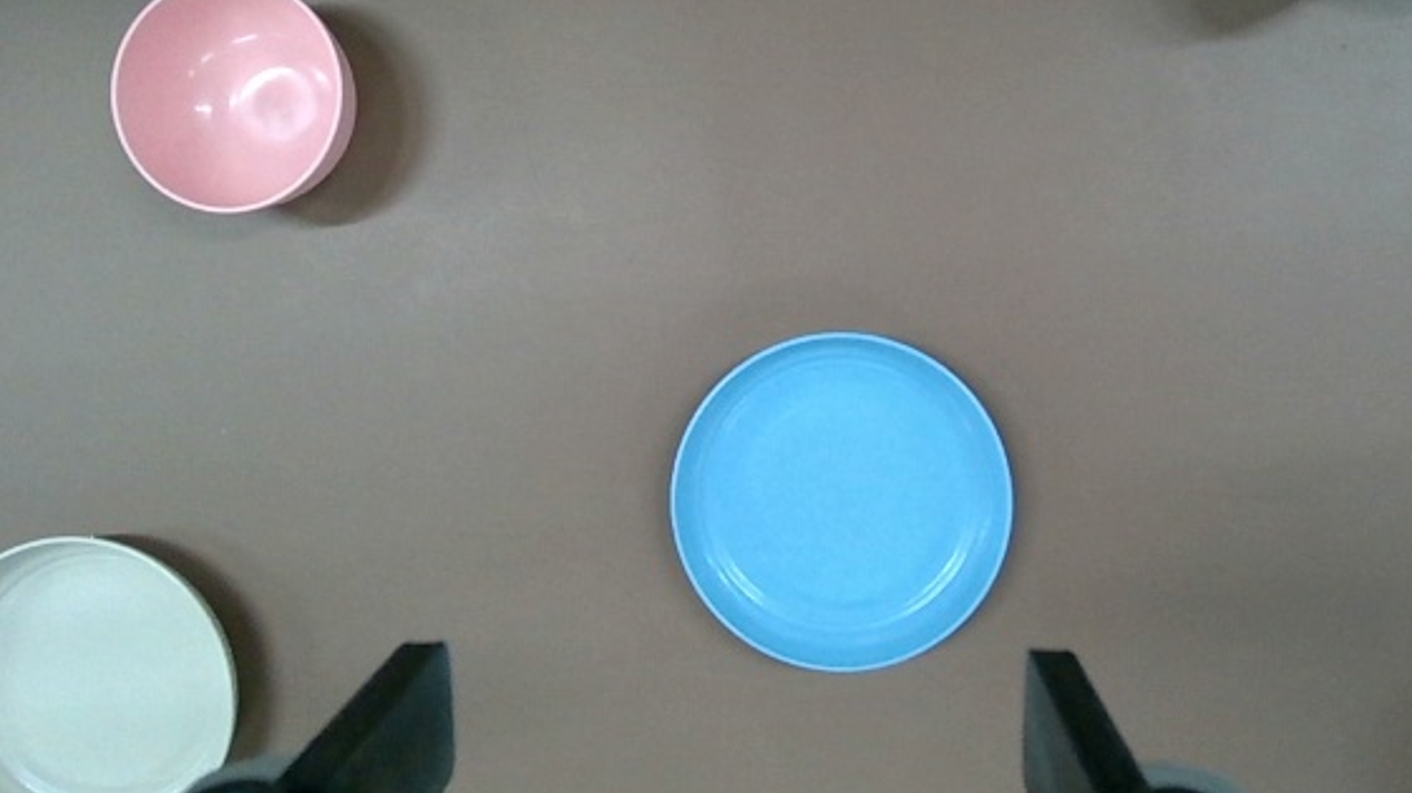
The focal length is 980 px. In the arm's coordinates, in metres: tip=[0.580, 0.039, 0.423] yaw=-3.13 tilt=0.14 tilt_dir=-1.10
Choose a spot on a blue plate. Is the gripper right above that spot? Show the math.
Blue plate: pixel (841, 479)
Going straight down, the gripper lands at: (831, 422)
Gap right in the picture ≈ 0.006 m
Gap up in the picture ≈ -0.034 m
Picture right, in the arm's axes = (cos(yaw), sin(yaw)) = (cos(-3.13), sin(-3.13)) = (-1.000, -0.012)
Picture up, in the arm's axes = (-sin(yaw), cos(yaw)) = (0.012, -1.000)
Move = gap right · picture right + gap up · picture up = 0.006 · (-1.000, -0.012) + (-0.034) · (0.012, -1.000) = (-0.006, 0.034) m
Target = tip + move = (0.580, 0.039) + (-0.006, 0.034) = (0.574, 0.073) m
Length of the move = √((-0.006)² + 0.034²) = 0.035 m
Lined up (within 0.02 m)? 0.035 ≥ 0.02, so no
